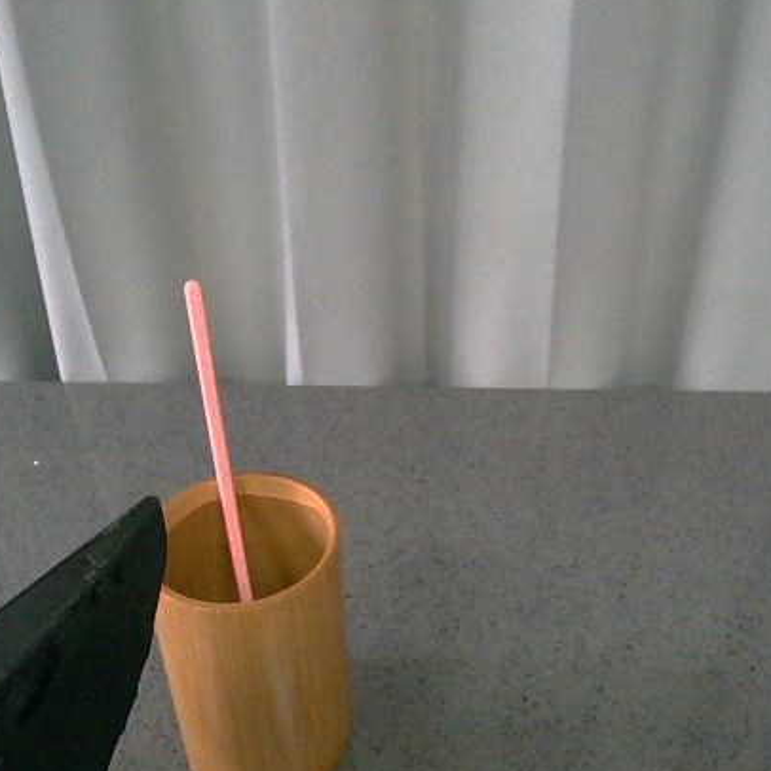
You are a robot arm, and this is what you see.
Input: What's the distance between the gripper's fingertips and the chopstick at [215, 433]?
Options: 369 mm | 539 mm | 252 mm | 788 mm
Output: 252 mm
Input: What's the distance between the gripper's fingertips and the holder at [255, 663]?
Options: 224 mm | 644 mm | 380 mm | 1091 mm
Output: 224 mm
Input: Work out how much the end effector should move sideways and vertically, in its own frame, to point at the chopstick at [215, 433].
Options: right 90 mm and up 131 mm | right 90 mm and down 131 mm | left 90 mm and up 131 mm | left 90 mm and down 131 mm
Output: left 90 mm and down 131 mm
